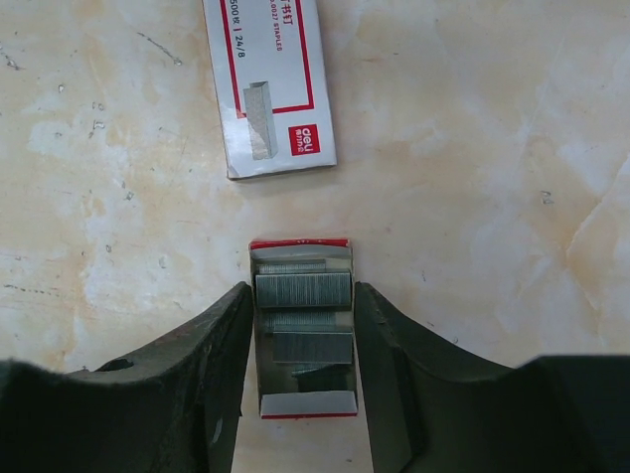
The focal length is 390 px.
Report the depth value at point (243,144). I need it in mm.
134 millimeters
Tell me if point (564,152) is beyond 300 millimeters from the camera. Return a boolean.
false
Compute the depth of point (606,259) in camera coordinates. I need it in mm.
152 millimeters
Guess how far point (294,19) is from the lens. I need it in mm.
131 millimeters
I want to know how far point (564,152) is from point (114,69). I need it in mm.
173 millimeters
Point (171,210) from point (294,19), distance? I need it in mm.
81 millimeters
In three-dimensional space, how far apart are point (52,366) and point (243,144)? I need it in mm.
118 millimeters
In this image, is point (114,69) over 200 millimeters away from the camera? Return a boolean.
false
